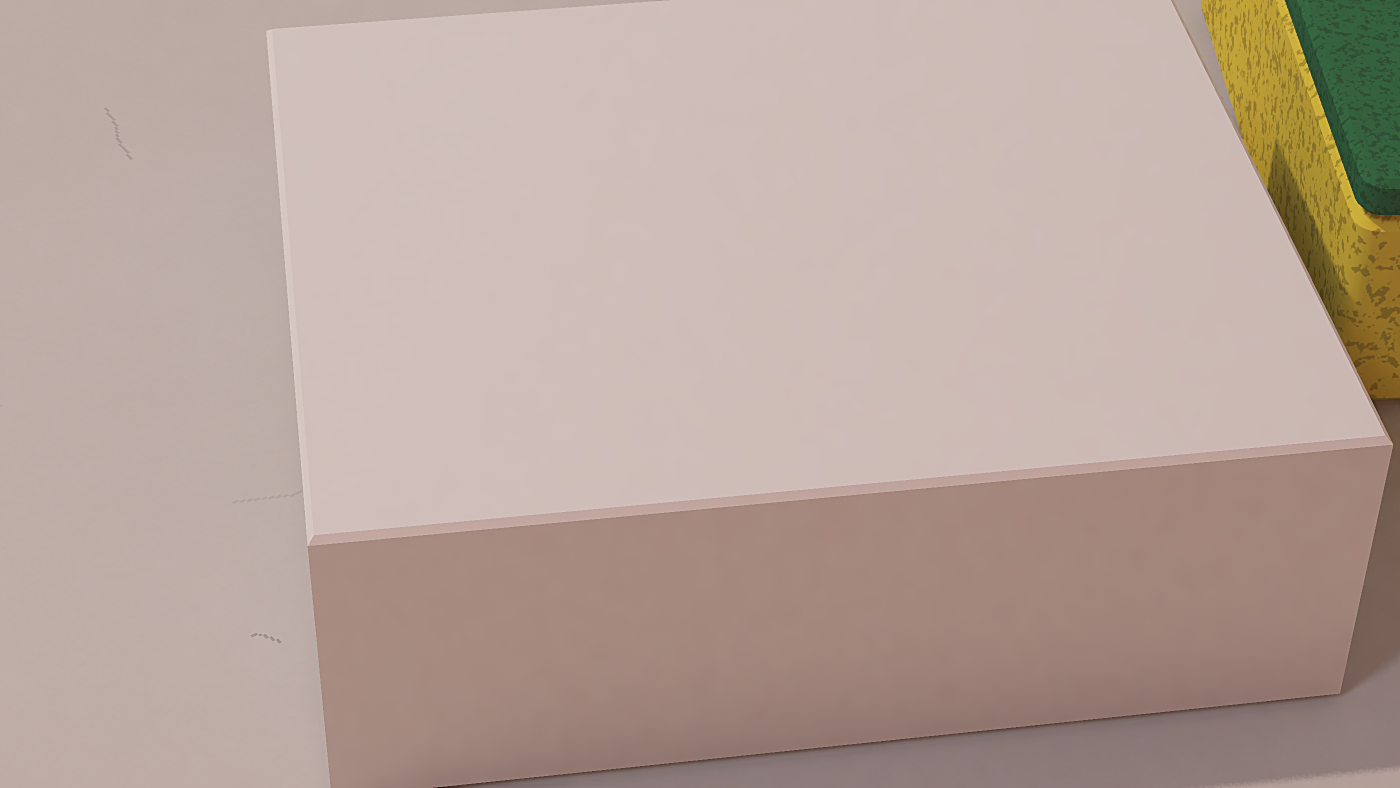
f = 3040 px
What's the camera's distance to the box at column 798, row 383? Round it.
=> 0.36 meters
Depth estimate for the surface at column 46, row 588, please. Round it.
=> 0.39 meters
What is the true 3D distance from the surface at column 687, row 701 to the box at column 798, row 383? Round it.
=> 0.04 meters
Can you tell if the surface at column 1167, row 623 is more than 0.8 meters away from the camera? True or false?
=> false
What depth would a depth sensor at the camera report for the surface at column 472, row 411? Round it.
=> 0.35 meters
